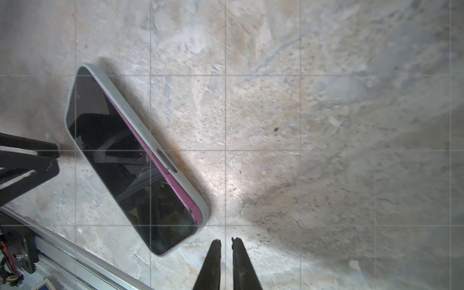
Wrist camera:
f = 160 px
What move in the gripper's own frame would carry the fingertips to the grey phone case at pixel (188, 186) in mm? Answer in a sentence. Head 25 mm to the left, 15 mm up and 37 mm forward.
